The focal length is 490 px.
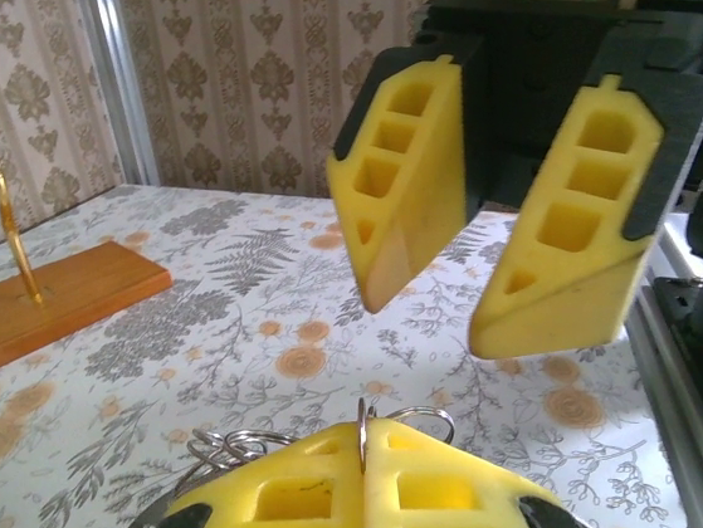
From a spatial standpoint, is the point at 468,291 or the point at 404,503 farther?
the point at 468,291

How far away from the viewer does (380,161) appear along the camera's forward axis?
0.405 ft

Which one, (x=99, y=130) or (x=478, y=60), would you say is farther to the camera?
(x=99, y=130)

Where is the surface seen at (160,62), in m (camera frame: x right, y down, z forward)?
(-0.291, -0.307, 0.743)

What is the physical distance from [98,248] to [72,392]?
225mm

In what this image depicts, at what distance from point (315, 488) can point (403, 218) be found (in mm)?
69

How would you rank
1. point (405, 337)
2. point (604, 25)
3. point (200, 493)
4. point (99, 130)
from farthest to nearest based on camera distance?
point (99, 130) > point (405, 337) > point (604, 25) > point (200, 493)

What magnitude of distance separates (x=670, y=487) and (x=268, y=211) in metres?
0.529

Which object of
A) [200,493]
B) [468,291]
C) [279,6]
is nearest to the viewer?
[200,493]

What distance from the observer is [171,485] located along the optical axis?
0.293 metres

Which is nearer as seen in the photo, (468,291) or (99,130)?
(468,291)

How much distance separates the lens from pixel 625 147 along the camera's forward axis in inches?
4.12

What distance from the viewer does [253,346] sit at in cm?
41.1

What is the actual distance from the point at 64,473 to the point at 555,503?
0.333 meters

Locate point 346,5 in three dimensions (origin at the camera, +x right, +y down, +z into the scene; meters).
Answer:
(-0.007, -0.332, 0.628)

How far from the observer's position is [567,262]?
9.6 cm

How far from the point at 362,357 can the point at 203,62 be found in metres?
0.549

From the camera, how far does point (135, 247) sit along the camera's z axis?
58.9 cm

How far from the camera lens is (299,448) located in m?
0.079

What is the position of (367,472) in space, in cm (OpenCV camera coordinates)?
(0.2, 3.0, 7.1)

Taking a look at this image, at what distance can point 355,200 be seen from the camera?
121mm

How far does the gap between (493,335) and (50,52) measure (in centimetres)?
77.6

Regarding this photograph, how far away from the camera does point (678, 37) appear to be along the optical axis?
4.24 inches
